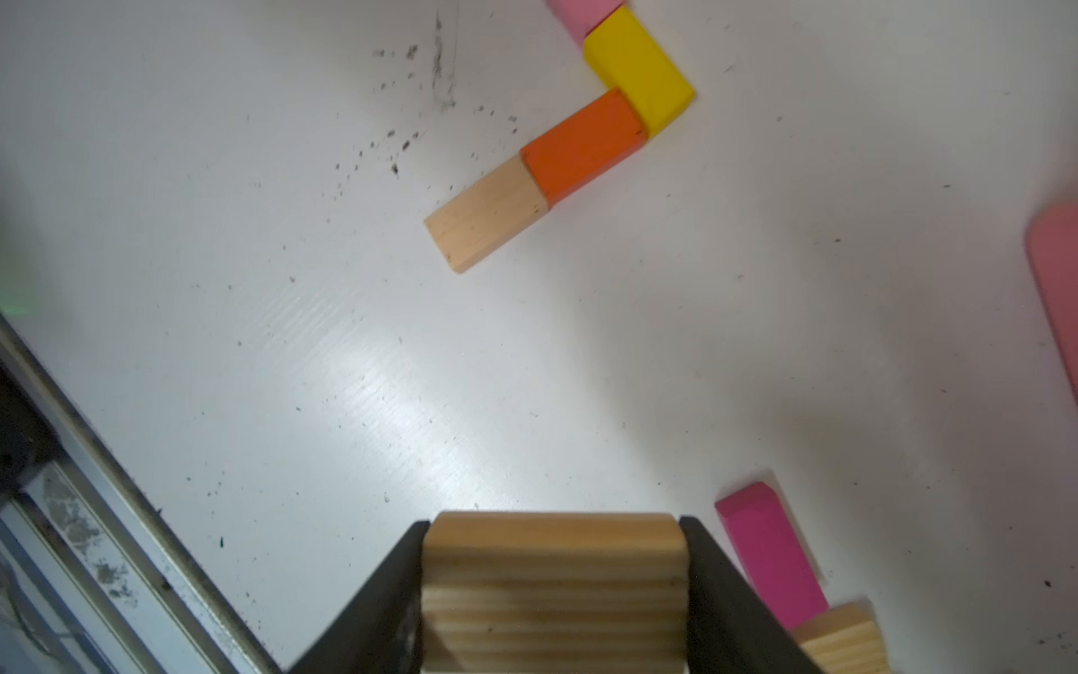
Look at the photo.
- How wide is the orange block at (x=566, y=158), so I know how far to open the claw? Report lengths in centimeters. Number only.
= 3.2
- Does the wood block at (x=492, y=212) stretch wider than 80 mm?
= no
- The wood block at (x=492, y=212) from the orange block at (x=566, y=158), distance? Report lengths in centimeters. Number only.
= 4.8
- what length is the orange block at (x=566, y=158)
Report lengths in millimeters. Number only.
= 63
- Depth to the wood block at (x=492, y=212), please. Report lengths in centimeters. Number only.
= 19.6
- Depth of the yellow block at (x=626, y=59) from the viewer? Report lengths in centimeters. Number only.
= 20.5
